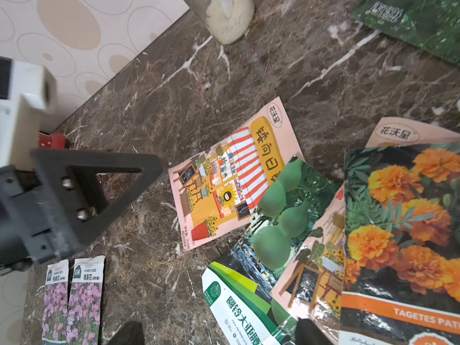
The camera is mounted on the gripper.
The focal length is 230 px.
Operator: In the camera view, which horizontal direction from the orange marigold packet located at <441, 246> is the gripper in?
Robot: left
Operator: Which way, closer to the camera or farther from it, must the orange marigold packet located at <441, 246> be carried to arrive at the green gourd packet located at <245, 282>?
Robot: farther
Operator: right or left: where does the green gourd packet located at <245, 282> have to go to get to the orange marigold packet located at <441, 246>?
Robot: right
